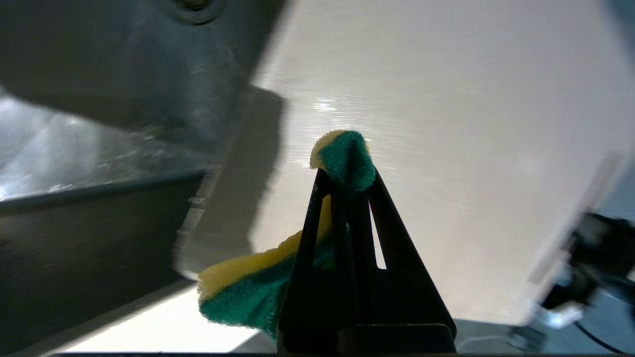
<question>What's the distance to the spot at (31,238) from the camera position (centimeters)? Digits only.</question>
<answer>30.4</answer>
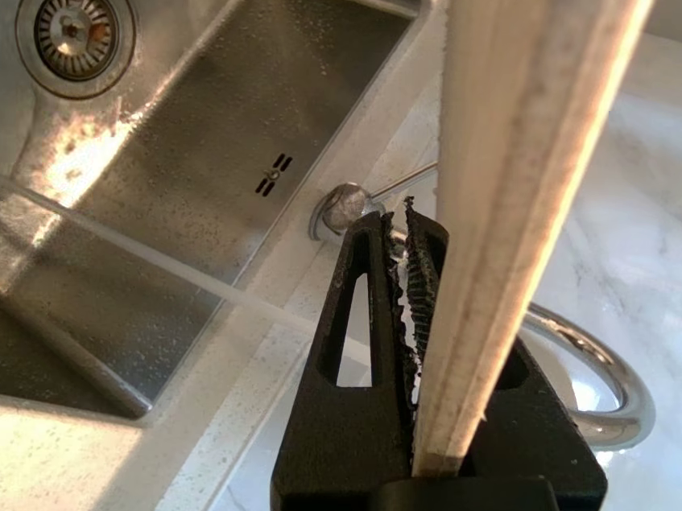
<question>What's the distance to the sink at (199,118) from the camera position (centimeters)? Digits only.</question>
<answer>54.6</answer>
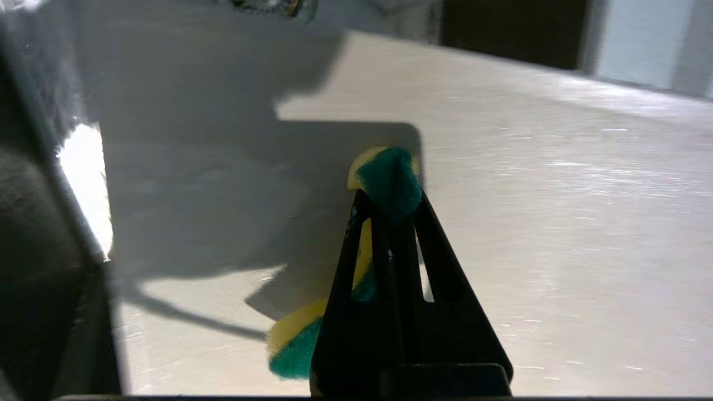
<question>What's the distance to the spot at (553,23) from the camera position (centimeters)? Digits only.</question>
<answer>40.2</answer>
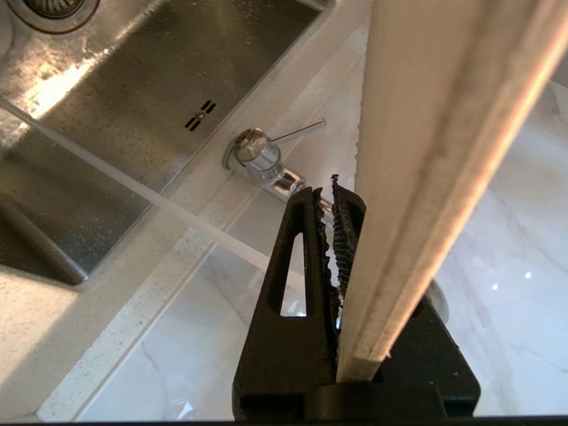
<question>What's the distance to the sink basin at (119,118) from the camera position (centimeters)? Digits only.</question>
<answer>49.4</answer>
